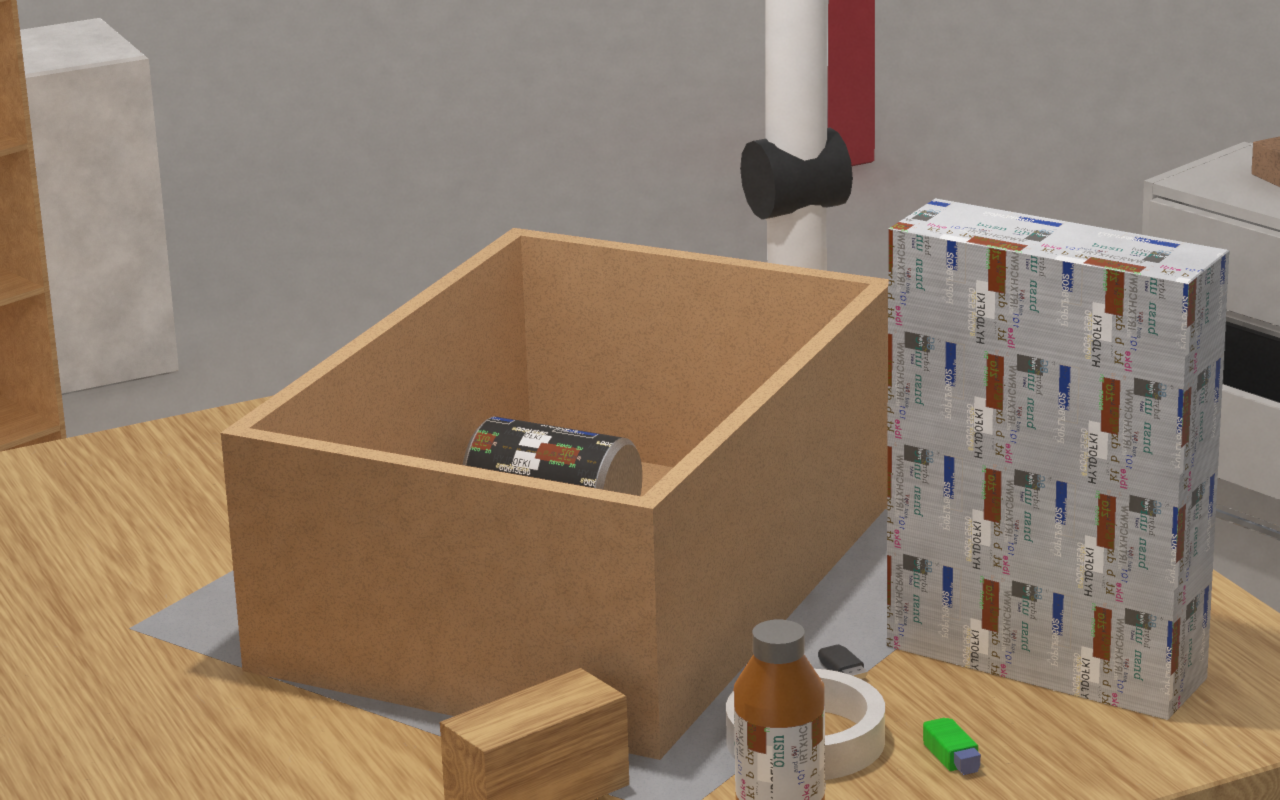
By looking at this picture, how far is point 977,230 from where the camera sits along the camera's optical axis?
1.840 m

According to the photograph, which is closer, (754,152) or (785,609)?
(785,609)

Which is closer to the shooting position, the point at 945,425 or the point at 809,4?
the point at 945,425

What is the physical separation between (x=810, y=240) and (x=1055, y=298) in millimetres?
498

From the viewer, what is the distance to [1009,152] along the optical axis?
479.9 centimetres

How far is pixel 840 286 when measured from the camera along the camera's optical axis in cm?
210.8

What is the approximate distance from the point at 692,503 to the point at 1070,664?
0.268 m

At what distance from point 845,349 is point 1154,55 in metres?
3.362

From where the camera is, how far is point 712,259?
2150 mm

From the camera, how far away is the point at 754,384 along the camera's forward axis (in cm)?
216.8

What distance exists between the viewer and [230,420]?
7.668 feet

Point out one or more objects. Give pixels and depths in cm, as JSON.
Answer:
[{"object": "plug", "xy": [842, 661], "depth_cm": 192.8}]

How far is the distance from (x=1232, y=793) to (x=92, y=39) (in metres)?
2.508

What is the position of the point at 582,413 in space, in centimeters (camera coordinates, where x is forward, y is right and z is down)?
(224.2, -4.3, 1.0)

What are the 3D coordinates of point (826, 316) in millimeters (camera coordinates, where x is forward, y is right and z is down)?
(2121, 132, -59)

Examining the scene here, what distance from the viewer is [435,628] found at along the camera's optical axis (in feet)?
6.156

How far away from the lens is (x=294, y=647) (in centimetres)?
193.2

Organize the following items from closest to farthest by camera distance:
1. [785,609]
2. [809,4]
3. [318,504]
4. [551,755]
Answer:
[551,755], [318,504], [785,609], [809,4]
